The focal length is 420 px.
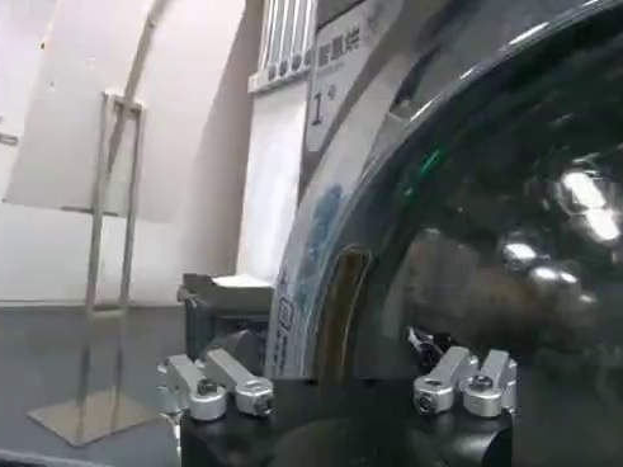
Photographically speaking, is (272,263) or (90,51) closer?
(90,51)

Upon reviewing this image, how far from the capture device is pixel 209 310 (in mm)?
1580

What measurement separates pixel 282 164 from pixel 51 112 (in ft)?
3.189

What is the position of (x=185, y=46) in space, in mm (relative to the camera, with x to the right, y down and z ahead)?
(-444, -660, 1463)

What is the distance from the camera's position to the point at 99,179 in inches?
53.83

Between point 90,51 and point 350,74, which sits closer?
point 350,74

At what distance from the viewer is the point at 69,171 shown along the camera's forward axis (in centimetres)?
130.9

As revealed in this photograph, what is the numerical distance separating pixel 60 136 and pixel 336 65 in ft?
3.939

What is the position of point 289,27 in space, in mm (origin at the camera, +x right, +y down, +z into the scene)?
(-98, -942, 1899)

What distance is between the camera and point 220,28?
153.5 cm

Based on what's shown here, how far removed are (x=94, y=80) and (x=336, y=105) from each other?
1201 mm

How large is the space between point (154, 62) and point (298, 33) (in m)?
0.709

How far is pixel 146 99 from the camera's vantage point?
143.0 cm

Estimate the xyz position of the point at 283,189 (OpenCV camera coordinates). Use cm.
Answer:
(-12.9, -20.3, 193.5)

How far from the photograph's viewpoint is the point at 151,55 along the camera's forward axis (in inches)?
54.41

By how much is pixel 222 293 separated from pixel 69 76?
3.015 ft

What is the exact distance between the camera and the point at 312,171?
392mm

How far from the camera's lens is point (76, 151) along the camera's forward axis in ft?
4.281

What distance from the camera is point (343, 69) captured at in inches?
14.19

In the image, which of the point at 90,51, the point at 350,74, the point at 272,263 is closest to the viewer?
the point at 350,74

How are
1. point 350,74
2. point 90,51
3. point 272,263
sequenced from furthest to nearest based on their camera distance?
point 272,263 > point 90,51 > point 350,74

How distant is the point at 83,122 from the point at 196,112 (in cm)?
43.0
